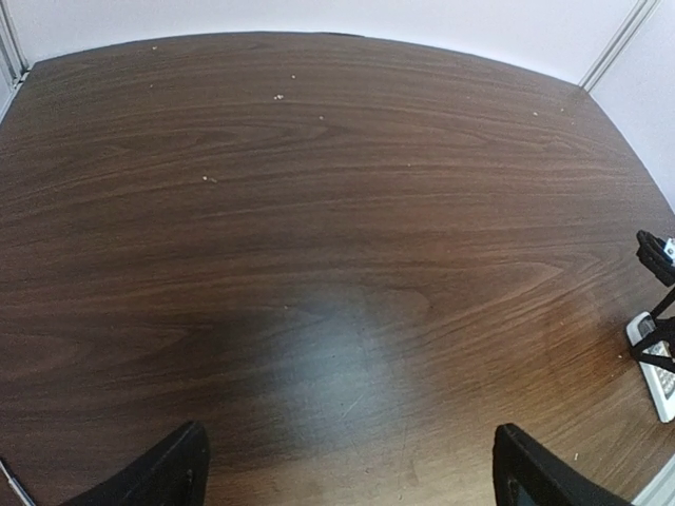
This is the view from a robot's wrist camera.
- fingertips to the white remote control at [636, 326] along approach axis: 0.193 m.
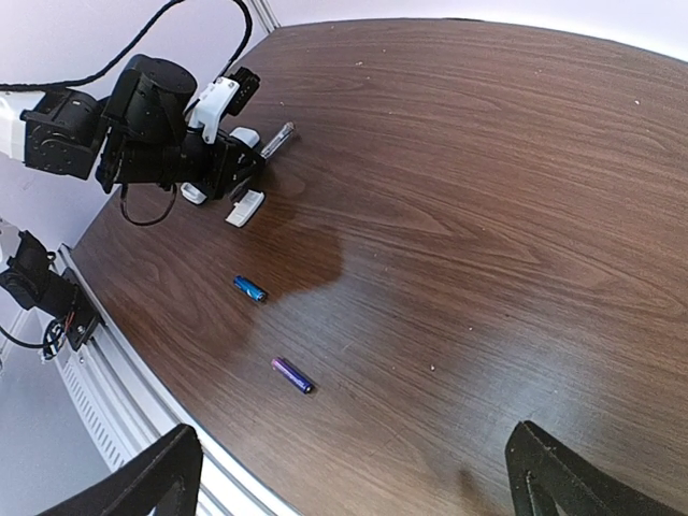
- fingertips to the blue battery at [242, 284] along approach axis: 0.254 m.
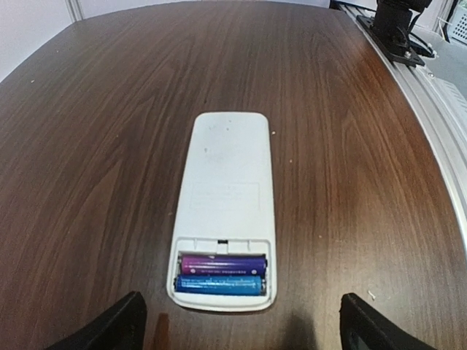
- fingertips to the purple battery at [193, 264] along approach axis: 0.027 m.
